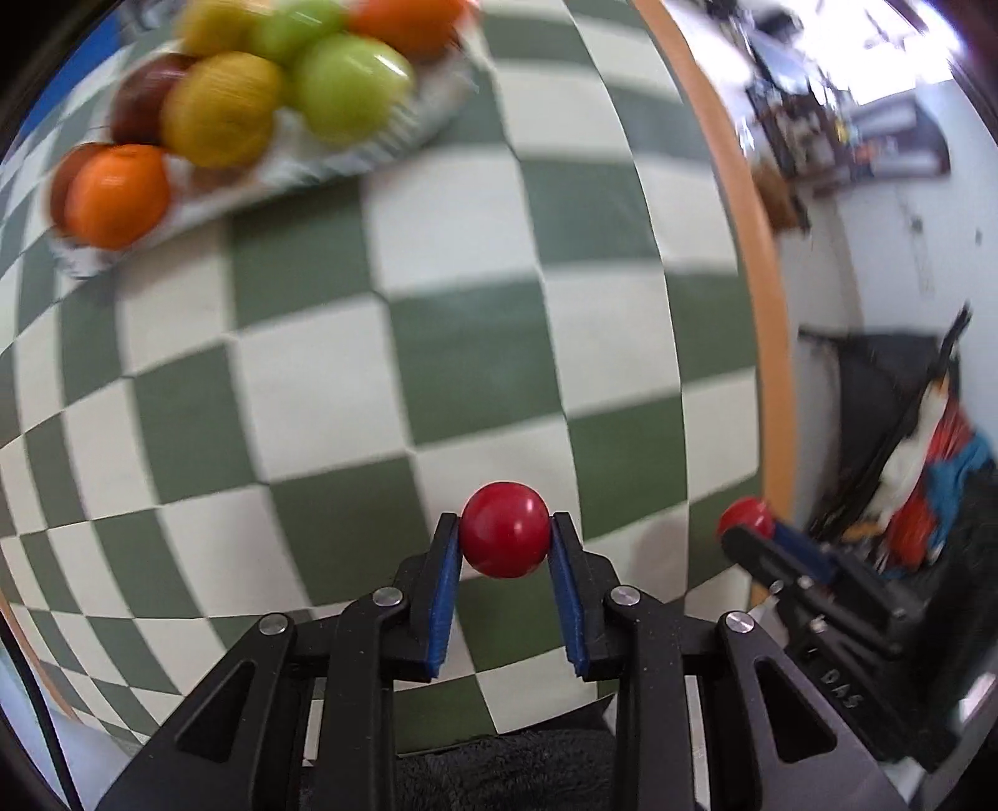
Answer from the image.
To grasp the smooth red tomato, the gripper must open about 29 millimeters.
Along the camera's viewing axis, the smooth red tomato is 111 millimeters out.
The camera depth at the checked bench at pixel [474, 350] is 197 millimeters.
